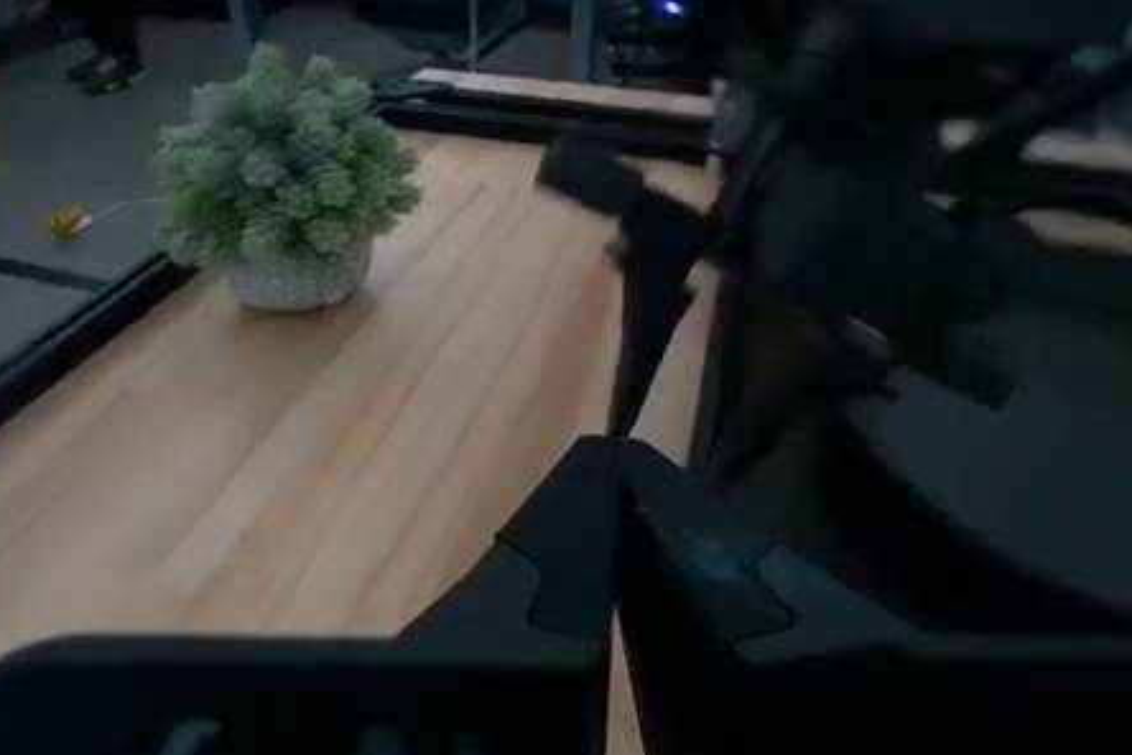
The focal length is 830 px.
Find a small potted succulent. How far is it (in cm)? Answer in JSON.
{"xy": [281, 167], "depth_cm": 42.6}
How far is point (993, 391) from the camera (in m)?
0.284
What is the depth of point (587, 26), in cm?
251.0
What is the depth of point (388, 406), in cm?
42.7
